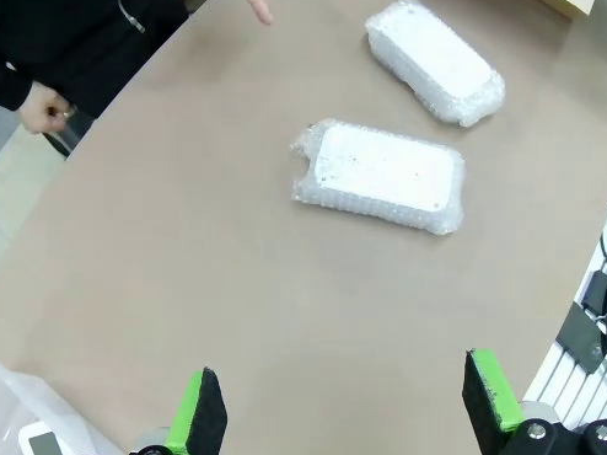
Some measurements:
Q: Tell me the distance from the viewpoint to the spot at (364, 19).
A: Estimated at 53.7cm.
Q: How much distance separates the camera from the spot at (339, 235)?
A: 46.7cm.
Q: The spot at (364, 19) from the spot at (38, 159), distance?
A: They're about 145.8cm apart.
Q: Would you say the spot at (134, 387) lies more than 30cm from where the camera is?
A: Yes
